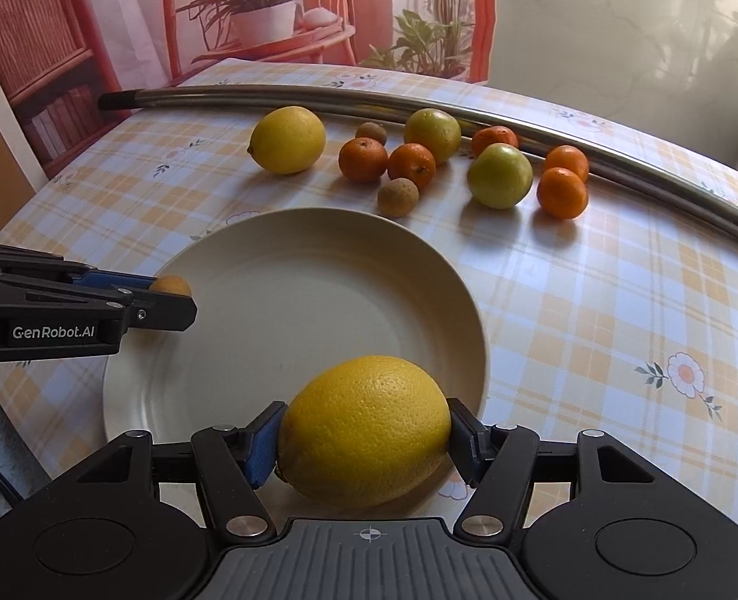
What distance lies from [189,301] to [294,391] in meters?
0.070

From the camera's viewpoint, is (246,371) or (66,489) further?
(246,371)

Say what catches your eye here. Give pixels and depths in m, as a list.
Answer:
- checked tablecloth (625, 289): 0.225 m
- green fruit (500, 176): 0.249 m
- long metal pole (384, 103): 0.347 m
- large yellow lemon (365, 431): 0.107 m
- red stand (320, 37): 0.747 m

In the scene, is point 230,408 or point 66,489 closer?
point 66,489

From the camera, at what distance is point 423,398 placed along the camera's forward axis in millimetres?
116

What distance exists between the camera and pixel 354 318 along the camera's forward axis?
8.71 inches

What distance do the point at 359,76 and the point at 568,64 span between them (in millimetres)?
1028

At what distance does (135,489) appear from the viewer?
5.9cm

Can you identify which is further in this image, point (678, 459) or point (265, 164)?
point (265, 164)

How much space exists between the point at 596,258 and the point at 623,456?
8.15 inches

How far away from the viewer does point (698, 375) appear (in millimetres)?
180

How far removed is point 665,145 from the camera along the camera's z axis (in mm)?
354

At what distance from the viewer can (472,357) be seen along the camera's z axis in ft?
0.595

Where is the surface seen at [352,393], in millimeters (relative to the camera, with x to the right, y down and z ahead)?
(-5, 27, 113)

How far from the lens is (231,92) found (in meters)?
0.407

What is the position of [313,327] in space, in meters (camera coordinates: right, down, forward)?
(-0.030, 0.015, 0.219)

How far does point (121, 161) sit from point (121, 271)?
0.660ft

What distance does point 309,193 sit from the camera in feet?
0.986
